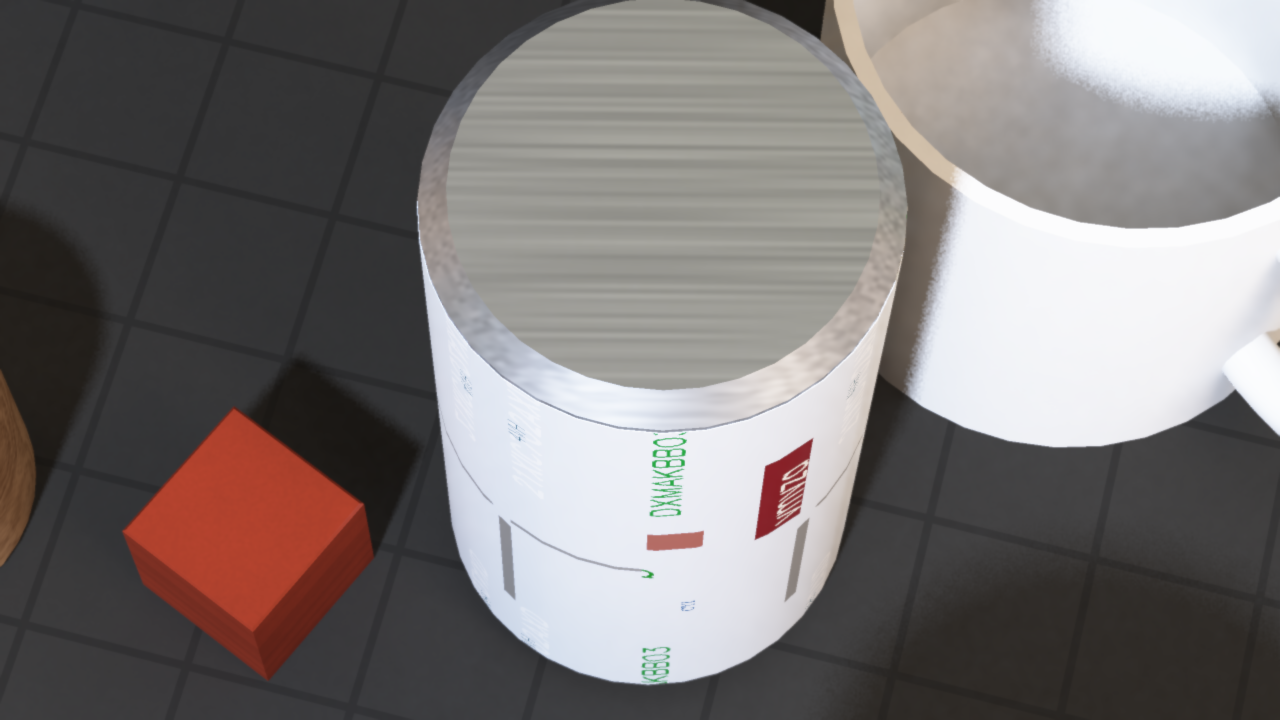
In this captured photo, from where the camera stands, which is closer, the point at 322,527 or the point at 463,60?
the point at 322,527

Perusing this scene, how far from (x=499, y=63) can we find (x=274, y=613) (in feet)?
0.375

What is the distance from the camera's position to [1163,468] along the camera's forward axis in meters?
0.547

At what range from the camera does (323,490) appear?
51.4 cm

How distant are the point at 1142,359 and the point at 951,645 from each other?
59 mm

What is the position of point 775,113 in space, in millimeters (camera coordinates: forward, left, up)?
(435, -18, 33)

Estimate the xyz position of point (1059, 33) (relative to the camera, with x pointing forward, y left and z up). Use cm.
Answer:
(57.4, -7.5, 5.8)

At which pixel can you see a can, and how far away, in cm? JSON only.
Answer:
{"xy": [656, 326], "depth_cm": 42.3}

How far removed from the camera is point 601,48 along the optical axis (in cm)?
43.8

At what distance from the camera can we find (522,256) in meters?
0.426

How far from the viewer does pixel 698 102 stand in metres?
0.435

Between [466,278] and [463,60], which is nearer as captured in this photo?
[466,278]

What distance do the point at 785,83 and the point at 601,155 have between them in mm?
27

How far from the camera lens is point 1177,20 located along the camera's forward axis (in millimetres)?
575

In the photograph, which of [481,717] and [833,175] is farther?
[481,717]

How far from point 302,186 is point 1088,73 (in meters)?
0.140

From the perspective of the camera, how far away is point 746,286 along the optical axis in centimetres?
42.5

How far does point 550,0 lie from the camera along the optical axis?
1.902ft
